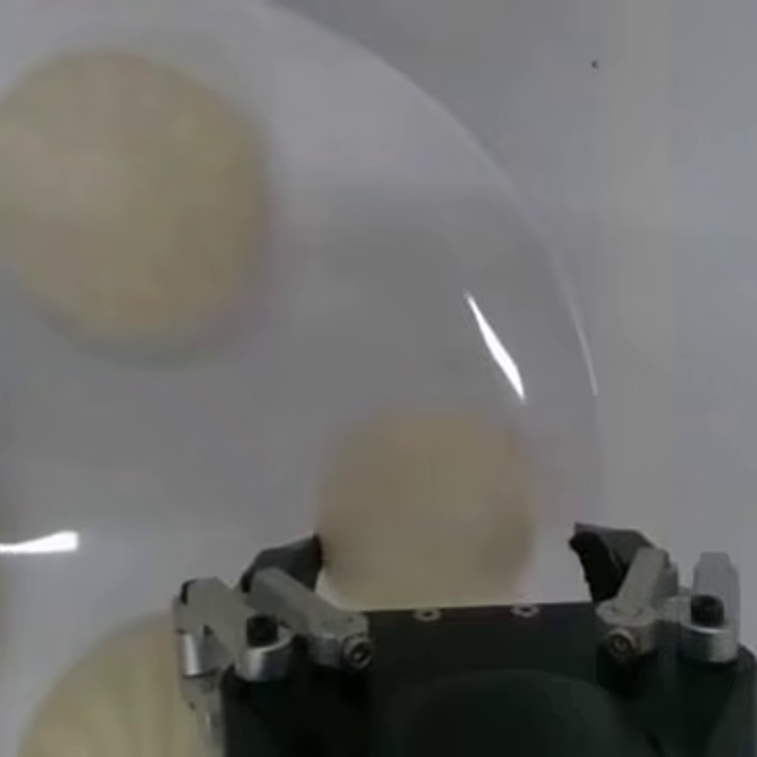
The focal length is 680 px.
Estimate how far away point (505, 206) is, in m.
0.276
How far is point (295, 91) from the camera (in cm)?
23.4
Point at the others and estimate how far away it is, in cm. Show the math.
Pixel: (126, 196)
Edge pixels: (94, 340), (150, 57)
Size in the image = sqrt((150 - 94)**2 + (340 - 57)**2) = 288 px
Real size ~ 9.2 cm
Distance from the camera = focal length * real size / size in the image = 680 * 9.2 / 288 = 21.7 cm
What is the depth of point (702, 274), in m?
0.326
